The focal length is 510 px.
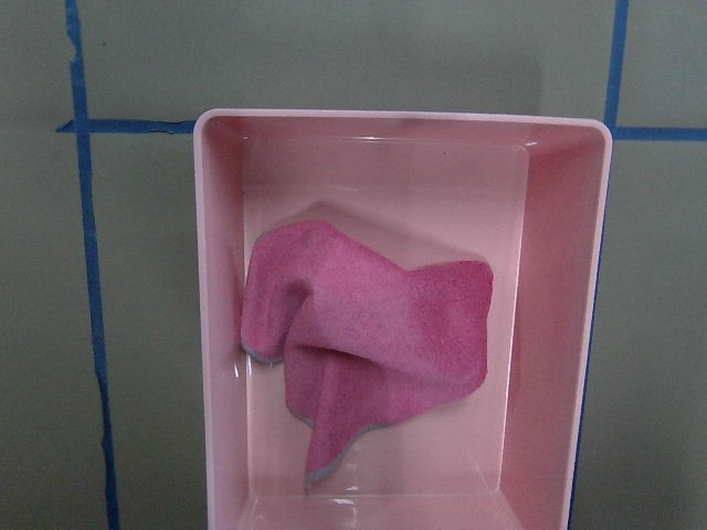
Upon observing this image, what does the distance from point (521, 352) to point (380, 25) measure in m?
0.279

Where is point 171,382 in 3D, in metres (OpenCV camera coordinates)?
(-0.152, 0.099, 0.423)

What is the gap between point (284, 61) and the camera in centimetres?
38.3

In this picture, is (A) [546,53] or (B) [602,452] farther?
(B) [602,452]

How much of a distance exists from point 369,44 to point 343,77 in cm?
3.1

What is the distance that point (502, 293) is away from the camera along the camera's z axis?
16.69 inches

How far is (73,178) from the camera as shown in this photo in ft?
1.279

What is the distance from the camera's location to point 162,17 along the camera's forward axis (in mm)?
373

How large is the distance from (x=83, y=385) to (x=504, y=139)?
0.388 m

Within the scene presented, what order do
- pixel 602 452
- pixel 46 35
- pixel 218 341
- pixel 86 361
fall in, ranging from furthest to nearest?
pixel 602 452, pixel 86 361, pixel 46 35, pixel 218 341

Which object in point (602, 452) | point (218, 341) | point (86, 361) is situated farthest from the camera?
point (602, 452)

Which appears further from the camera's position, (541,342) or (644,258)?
(644,258)

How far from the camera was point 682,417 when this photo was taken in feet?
1.500

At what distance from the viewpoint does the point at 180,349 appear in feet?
1.371

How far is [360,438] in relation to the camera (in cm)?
43.4

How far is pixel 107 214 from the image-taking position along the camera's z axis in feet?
1.300

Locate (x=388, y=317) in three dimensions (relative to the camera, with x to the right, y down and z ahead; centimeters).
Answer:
(2.4, 3.9, 36.6)

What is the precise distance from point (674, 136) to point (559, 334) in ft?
0.651

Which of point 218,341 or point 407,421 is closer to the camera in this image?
point 218,341

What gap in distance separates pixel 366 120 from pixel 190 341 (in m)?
0.232

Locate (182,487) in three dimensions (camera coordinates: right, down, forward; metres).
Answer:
(-0.148, 0.194, 0.440)

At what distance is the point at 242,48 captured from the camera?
0.379 metres

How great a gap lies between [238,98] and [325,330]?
7.33 inches
